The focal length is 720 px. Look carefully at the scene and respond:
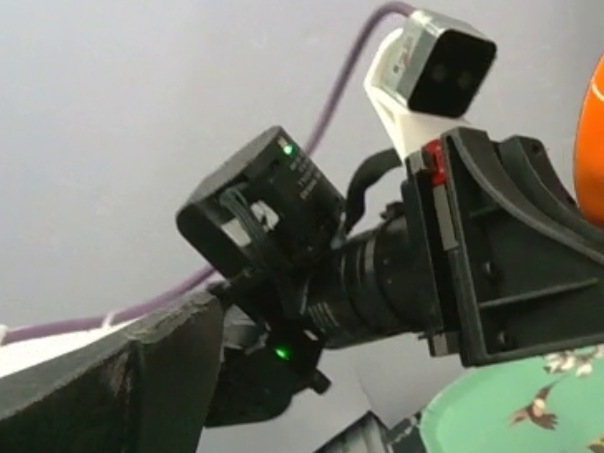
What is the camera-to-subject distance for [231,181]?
35.2cm

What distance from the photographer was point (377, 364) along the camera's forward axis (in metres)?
0.83

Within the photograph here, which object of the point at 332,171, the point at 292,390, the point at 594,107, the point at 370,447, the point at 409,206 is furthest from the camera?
the point at 370,447

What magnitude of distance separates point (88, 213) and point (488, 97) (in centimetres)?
42.1

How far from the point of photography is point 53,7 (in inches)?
27.71

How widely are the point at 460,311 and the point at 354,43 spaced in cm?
48.5

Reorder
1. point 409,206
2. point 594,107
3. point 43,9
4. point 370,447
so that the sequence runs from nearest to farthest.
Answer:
point 594,107 < point 409,206 < point 43,9 < point 370,447

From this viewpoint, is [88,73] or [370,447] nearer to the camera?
[88,73]

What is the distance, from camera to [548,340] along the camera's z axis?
0.27 metres

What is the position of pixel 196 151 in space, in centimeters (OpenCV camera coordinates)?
(-9.9, -7.4, 74.9)

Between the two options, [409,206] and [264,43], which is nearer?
[409,206]

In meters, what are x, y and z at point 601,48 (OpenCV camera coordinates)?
(0.327, -0.197, 0.744)

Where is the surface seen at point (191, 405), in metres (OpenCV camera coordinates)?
(-0.019, 0.033, 0.140)

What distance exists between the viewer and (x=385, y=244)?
0.34 metres

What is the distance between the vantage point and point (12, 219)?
2.487 ft

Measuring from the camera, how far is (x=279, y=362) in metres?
0.39

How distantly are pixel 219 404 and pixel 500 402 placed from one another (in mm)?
410

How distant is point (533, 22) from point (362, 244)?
491 millimetres

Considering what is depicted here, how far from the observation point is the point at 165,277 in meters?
0.78

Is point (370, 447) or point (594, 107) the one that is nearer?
point (594, 107)

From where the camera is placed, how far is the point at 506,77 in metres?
0.75

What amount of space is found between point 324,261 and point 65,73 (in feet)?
1.46

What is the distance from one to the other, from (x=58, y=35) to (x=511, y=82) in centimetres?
44.1
